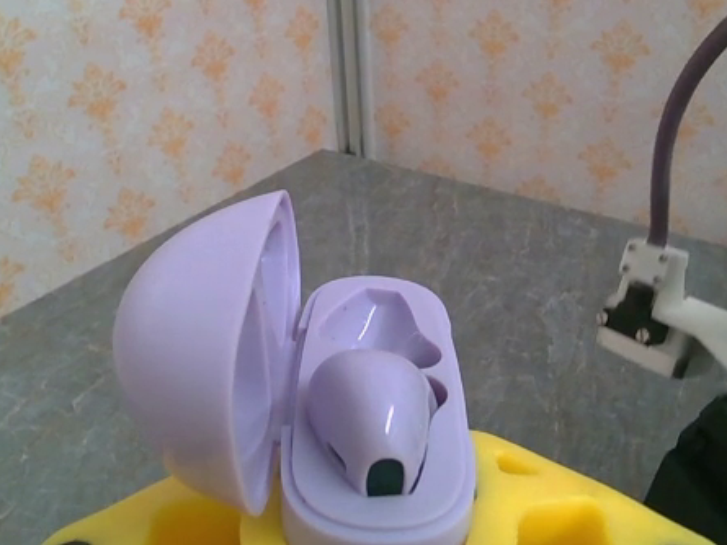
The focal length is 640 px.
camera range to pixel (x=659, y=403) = 440 mm
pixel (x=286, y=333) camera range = 88 mm
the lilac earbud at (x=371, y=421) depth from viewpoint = 62 mm
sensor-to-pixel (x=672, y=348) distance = 260 mm
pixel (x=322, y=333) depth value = 86 mm
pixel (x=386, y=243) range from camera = 640 mm
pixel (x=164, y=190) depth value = 672 mm
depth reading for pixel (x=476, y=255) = 613 mm
